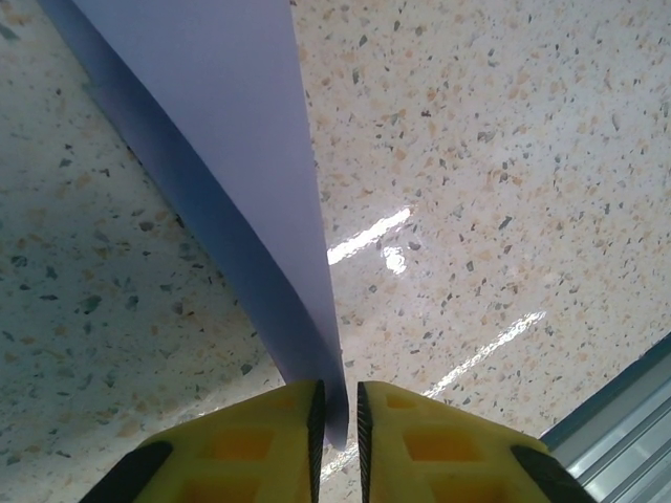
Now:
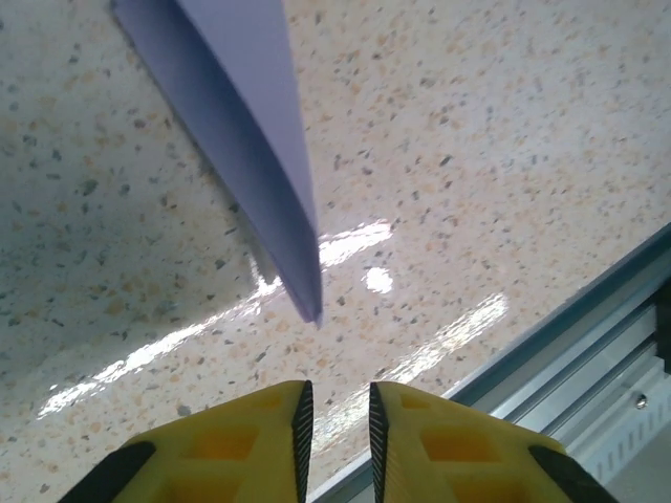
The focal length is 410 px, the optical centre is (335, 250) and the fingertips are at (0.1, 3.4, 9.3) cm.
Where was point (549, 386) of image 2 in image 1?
[611, 454]
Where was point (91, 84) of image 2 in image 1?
[88, 188]
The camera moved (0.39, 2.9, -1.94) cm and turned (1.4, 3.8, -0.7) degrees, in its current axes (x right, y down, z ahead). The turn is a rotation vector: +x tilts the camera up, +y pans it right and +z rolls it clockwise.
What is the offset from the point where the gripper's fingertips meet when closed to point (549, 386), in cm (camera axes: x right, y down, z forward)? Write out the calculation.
In image 1: (611, 454)
Lens distortion: small
Corrected for the turn = (611, 454) rotated by (-1.4, -3.8, 0.7) degrees = (574, 461)
Disparity in y = 461 − 386 = 75 px
Pixels from centre = 461 − 250 = 211 px
Depth = (focal length × move down − pixels from centre × move ahead) ÷ disparity = (410 × 2.9 − 211 × (-1.94)) ÷ 75 = (1189 − (-409.34)) ÷ 75 = 1598.34 ÷ 75 = 21.3 cm
Right of the camera ≈ 11.3 cm
Down from the camera ≈ 7.1 cm
From the fingertips = (right, down, depth) − fingertips = (11.3, 7.1, 21.3) − (0.1, 3.4, 9.3) = (11.2, 3.7, 12.0) cm
Would the fingertips close on that exact spot? no
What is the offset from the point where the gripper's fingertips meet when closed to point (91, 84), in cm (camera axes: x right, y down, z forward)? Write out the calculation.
In image 1: (88, 188)
Lens distortion: small
Corrected for the turn = (88, 188) rotated by (-1.4, -3.8, 0.7) degrees = (51, 192)
Disparity in y = 192 − 84 = 108 px
Pixels from centre = 192 − 250 = -58 px
Depth = (focal length × move down − pixels from centre × move ahead) ÷ disparity = (410 × 2.9 − (-58) × (-1.94)) ÷ 108 = (1189 − 112.52) ÷ 108 = 1076.48 ÷ 108 = 10.0 cm
Right of the camera = (x − centre x) × depth ÷ focal length = (91 − 335) × 10.0 ÷ 410 = -6.0 cm
Down from the camera = (y − centre y) × depth ÷ focal length = (84 − 250) × 10.0 ÷ 410 = -4.0 cm
From the fingertips = (right, down, depth) − fingertips = (-6.0, -4.0, 10.0) − (0.1, 3.4, 9.3) = (-6.1, -7.4, 0.7) cm
Would the fingertips close on that exact spot? no
